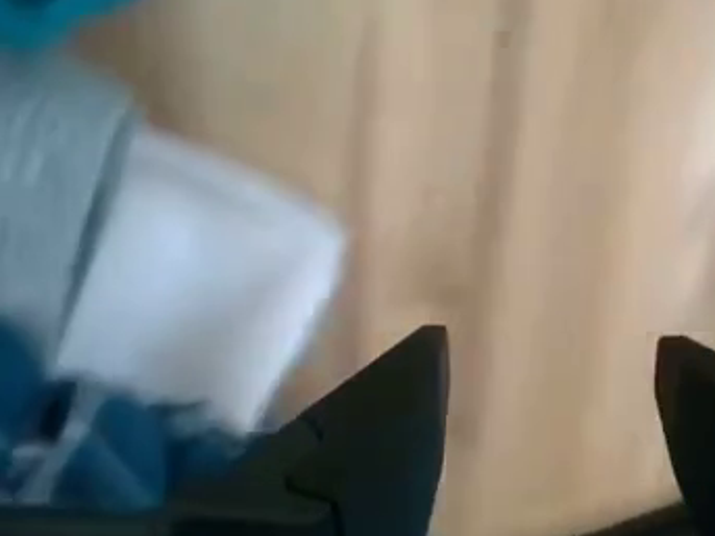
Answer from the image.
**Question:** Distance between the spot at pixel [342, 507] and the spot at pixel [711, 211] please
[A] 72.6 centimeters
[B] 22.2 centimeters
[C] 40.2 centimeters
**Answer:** [B] 22.2 centimeters

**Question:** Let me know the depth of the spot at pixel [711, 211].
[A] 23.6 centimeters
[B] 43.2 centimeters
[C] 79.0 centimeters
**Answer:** [A] 23.6 centimeters

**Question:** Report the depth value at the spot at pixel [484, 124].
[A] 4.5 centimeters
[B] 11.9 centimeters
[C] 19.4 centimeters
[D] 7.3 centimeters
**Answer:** [C] 19.4 centimeters

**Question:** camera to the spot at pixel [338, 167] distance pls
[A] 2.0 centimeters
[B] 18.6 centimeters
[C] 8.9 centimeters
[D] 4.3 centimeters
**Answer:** [B] 18.6 centimeters

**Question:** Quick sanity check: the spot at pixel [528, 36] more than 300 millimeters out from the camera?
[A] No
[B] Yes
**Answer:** [A] No

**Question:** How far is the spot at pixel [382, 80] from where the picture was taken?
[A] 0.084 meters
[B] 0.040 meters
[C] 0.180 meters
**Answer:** [C] 0.180 meters

